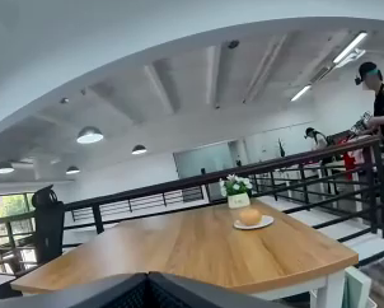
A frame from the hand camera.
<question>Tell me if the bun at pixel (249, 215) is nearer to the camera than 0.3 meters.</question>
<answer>no</answer>
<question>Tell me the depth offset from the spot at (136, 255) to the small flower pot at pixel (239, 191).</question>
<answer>0.50 meters</answer>
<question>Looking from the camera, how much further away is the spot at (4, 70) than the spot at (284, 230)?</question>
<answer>1.09 meters</answer>
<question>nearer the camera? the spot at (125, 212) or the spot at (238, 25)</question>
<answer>the spot at (238, 25)</answer>
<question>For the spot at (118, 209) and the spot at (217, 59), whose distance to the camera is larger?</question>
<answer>the spot at (118, 209)</answer>
